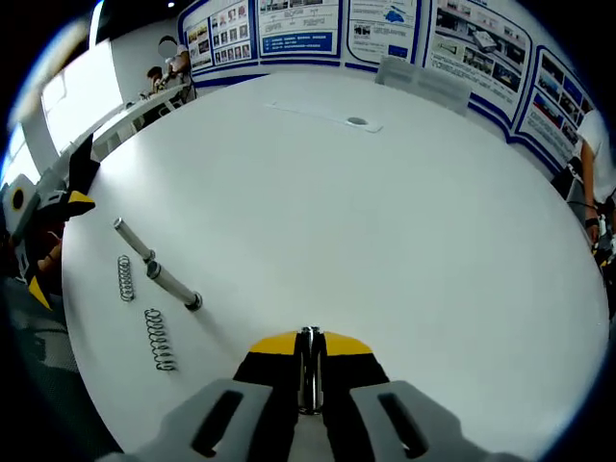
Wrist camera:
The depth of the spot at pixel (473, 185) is 24.4 cm.
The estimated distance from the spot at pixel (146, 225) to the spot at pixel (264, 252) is 16.5 cm.
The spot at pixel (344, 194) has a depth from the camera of 21.3 cm.
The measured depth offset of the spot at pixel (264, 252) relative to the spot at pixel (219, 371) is 5.9 cm.
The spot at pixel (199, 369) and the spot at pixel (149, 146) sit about 48.9 cm from each other.
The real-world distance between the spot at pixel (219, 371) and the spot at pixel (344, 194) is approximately 20.1 cm.
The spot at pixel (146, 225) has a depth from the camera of 18.8 cm.
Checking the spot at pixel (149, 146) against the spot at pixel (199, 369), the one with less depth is the spot at pixel (199, 369).
